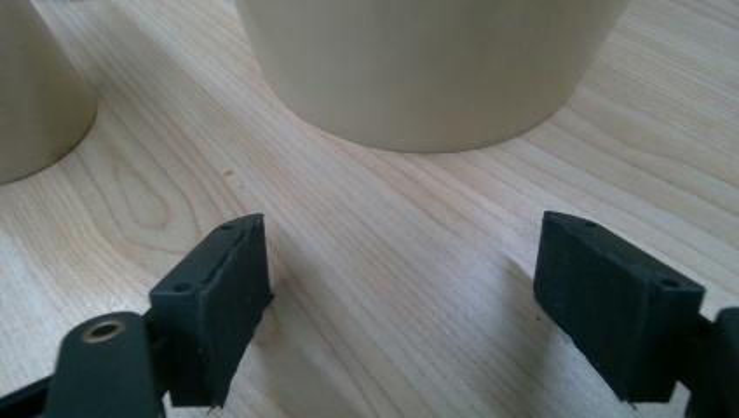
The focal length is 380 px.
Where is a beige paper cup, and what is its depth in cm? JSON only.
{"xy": [429, 75], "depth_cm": 9.9}
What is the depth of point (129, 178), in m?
0.12
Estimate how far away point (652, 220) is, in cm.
11.4
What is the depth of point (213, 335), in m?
0.06
